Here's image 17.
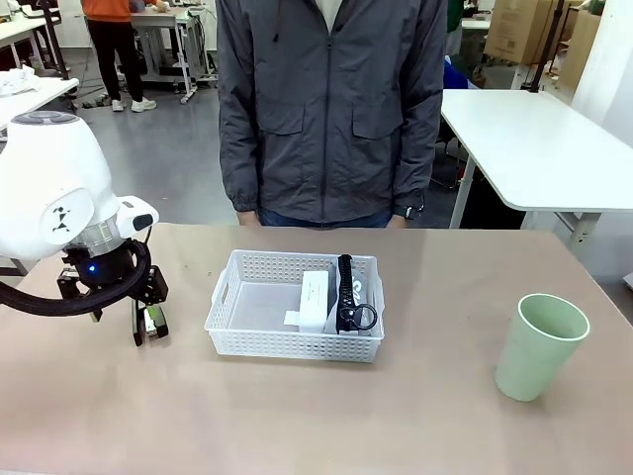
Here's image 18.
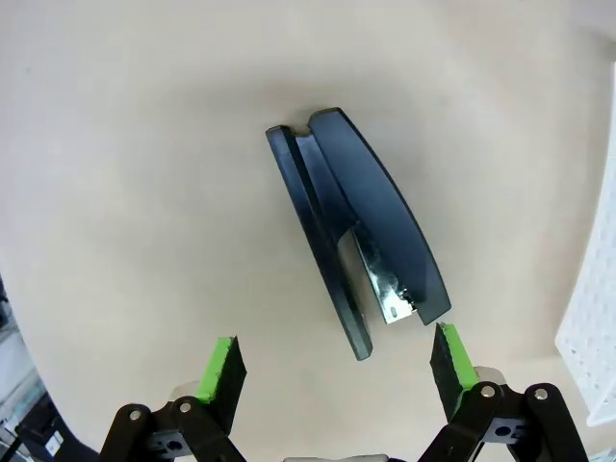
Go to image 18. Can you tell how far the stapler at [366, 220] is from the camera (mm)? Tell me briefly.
Estimated at 148 millimetres.
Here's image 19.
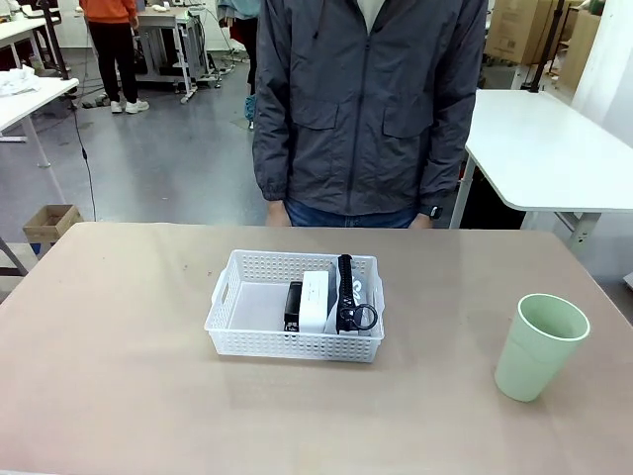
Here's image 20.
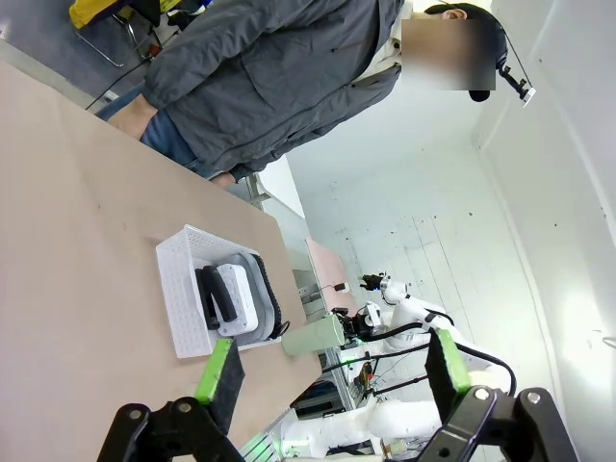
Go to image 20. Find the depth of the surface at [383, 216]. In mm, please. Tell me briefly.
Depth: 4049 millimetres.
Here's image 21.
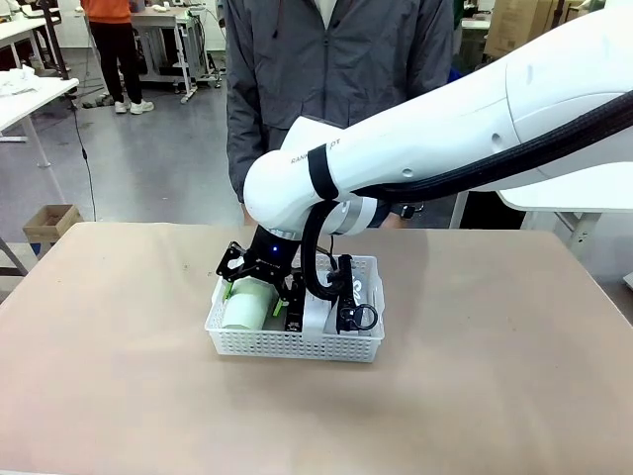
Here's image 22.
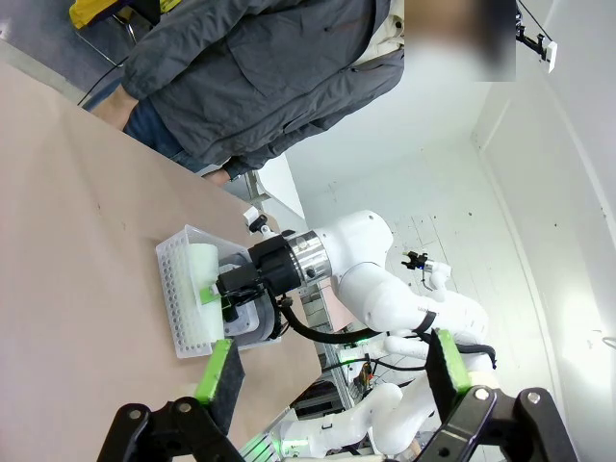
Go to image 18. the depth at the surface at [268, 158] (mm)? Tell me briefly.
Looks like 171 millimetres.
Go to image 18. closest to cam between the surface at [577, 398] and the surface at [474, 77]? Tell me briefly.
The nearer one is the surface at [474, 77].
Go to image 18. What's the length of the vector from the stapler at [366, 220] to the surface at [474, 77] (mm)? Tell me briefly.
93 millimetres or so.
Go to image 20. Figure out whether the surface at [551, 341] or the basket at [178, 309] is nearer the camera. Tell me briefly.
That would be the basket at [178, 309].
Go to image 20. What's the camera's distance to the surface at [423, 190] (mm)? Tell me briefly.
Estimated at 3915 millimetres.
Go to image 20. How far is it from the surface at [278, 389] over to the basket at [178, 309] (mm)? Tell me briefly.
Around 401 millimetres.
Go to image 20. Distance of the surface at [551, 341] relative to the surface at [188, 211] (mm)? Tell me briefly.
~3777 millimetres
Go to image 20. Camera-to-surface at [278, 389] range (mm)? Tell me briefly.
Roughly 793 millimetres from the viewpoint.
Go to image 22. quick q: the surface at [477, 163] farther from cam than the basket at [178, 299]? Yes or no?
yes
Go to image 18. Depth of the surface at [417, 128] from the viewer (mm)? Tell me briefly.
I'd estimate 160 millimetres.
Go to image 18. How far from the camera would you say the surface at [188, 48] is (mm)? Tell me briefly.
About 155 millimetres.
